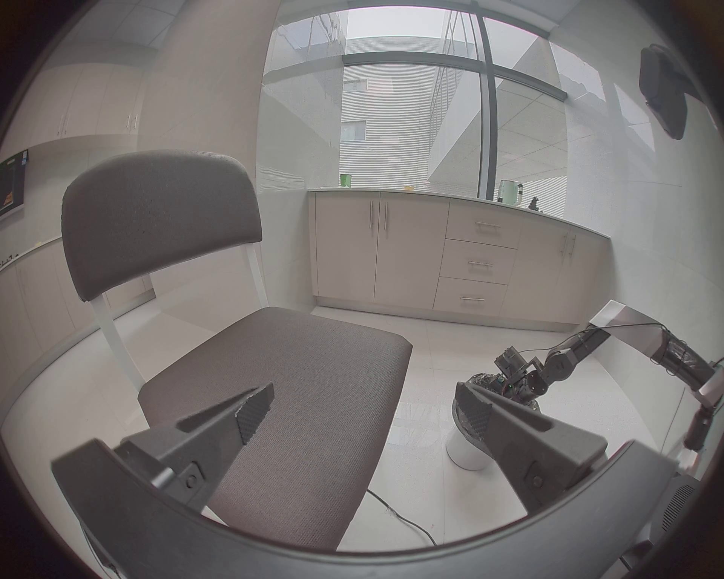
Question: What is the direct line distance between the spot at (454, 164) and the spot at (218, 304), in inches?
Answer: 72.5 inches

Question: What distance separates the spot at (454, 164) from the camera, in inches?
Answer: 49.8 inches

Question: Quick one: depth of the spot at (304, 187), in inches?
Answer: 38.5 inches

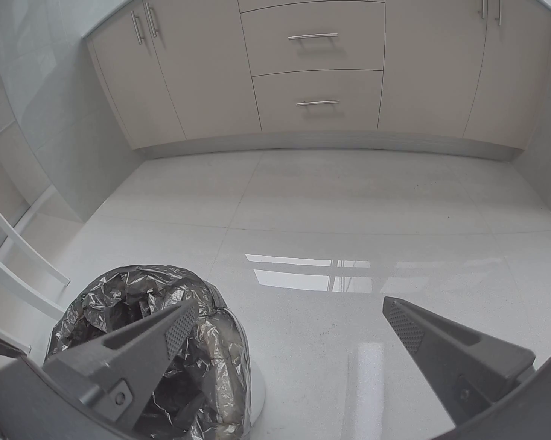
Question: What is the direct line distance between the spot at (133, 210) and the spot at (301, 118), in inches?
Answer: 30.5 inches

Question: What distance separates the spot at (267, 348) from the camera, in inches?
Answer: 13.5 inches

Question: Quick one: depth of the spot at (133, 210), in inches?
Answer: 28.1 inches

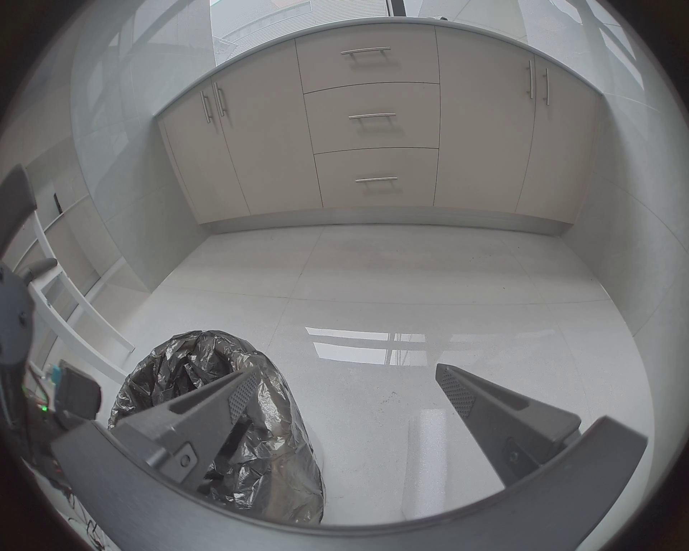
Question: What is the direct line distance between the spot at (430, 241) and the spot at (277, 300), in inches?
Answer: 23.4 inches

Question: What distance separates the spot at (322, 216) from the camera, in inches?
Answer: 33.1 inches

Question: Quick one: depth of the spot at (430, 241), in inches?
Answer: 26.9 inches

